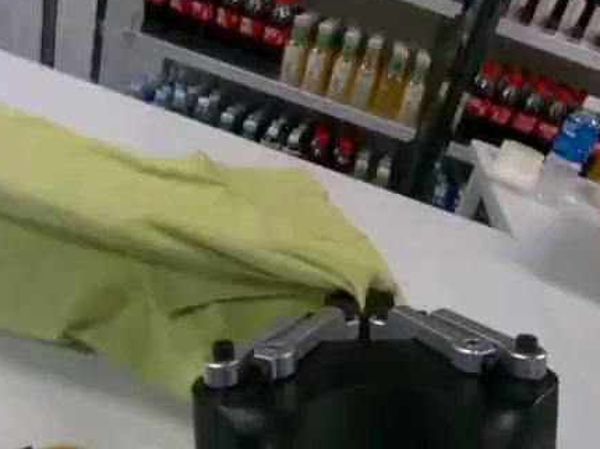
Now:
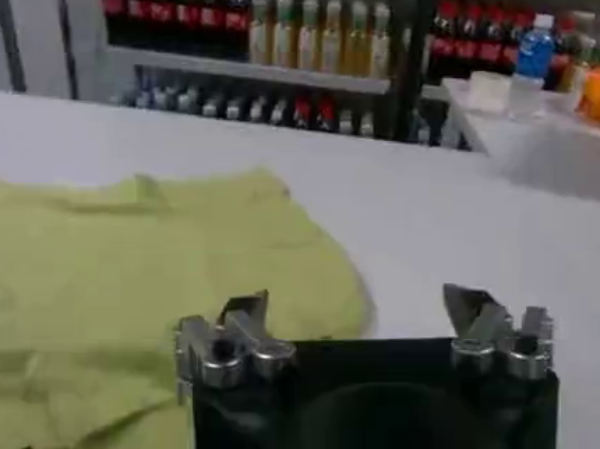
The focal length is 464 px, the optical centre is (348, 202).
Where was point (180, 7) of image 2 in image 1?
[221, 10]
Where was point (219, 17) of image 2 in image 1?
[258, 28]
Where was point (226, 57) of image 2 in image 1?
[256, 70]
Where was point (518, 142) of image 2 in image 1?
[544, 227]
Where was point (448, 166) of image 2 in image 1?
[465, 240]
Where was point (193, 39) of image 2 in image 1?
[226, 45]
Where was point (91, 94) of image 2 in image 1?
[112, 78]
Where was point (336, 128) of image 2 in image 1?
[352, 167]
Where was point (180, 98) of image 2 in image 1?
[201, 99]
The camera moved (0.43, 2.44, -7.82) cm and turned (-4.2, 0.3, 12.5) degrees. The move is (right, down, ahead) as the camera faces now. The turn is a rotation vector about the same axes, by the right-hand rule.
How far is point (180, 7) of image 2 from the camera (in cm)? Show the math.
Match in image 1: (221, 10)
Lens distortion: small
With the camera's turn undone = (221, 10) rotated by (4.2, -0.3, -12.5) degrees = (171, 3)
Shift in x = 171 − 180 = -9 px, too small to triangulate
Estimated depth ≈ 133.5 cm
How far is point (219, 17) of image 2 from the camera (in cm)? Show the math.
Match in image 1: (258, 28)
Lens distortion: small
With the camera's turn undone = (258, 28) rotated by (4.2, -0.3, -12.5) degrees = (212, 13)
Shift in x = 212 − 219 = -7 px, too small to triangulate
Estimated depth ≈ 134.4 cm
